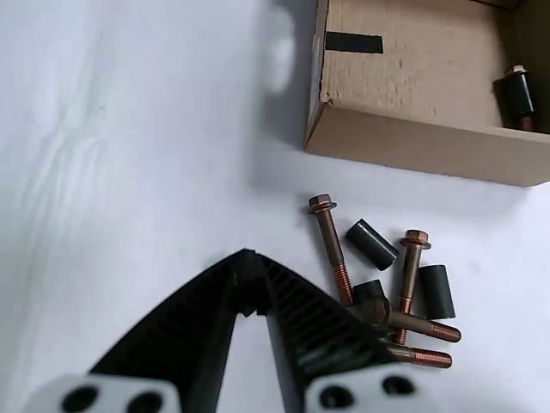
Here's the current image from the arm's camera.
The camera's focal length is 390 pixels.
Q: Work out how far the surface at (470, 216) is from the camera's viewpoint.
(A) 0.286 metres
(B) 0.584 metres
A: A
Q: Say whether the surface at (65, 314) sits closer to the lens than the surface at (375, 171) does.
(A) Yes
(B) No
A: A
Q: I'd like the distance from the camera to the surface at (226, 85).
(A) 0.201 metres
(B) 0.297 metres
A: B
